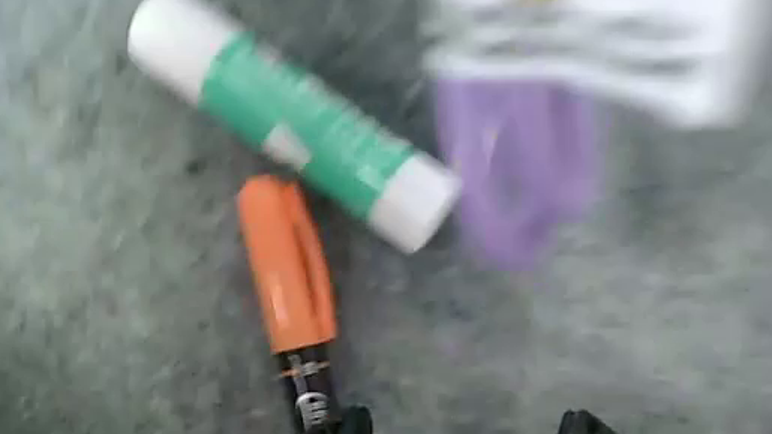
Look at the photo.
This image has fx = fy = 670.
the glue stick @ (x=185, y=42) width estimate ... 2.1 cm
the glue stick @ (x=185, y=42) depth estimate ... 15.7 cm
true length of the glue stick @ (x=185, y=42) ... 8.7 cm
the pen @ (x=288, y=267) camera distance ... 16.0 cm
